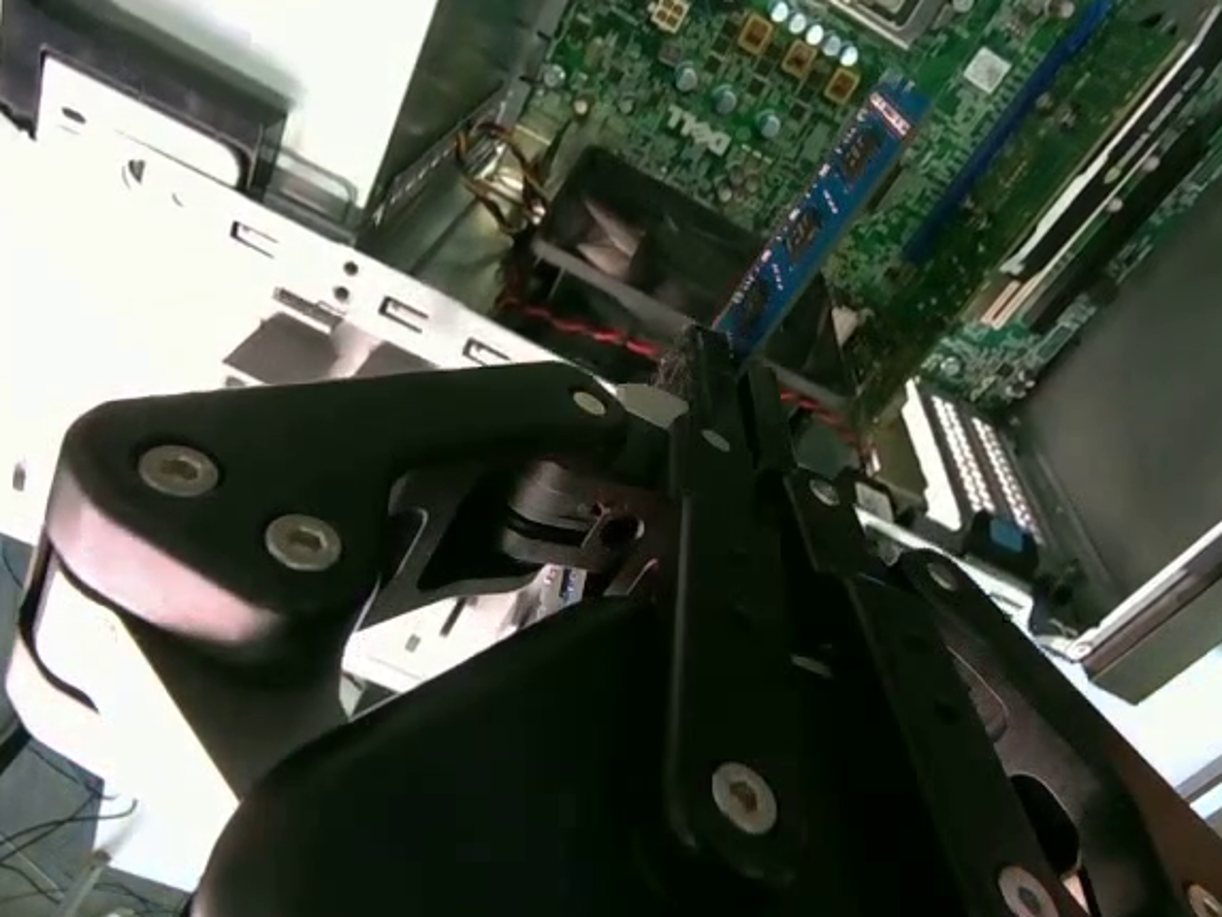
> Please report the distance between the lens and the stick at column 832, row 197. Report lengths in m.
0.15 meters
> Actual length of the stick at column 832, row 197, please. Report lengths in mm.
55 millimeters
